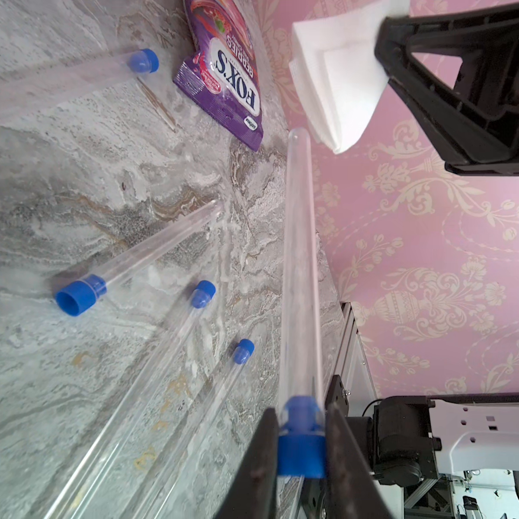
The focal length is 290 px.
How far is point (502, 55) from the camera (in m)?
0.140
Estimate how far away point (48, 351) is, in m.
0.147
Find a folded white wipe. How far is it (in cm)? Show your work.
Pixel: (335, 81)
Endpoints: (292, 52), (387, 81)
Apparent span = √((387 − 292)² + (81 − 52)²) = 99 px
Actual span ≈ 4.7 cm
Depth = focal length × actual span ÷ apparent span = 290 × 4.7 ÷ 99 = 13.8 cm
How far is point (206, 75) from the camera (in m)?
0.282
